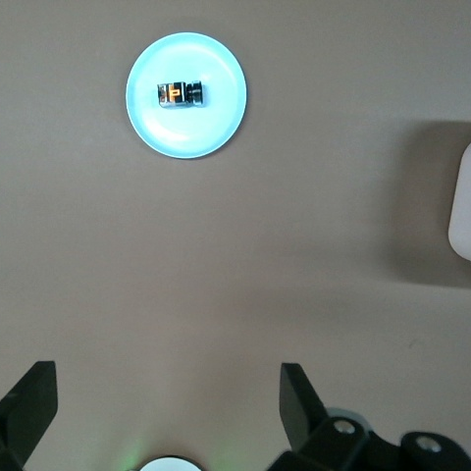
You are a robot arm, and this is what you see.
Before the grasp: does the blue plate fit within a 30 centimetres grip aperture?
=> Yes.
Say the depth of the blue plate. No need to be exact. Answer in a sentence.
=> The camera is 60 centimetres from the blue plate.
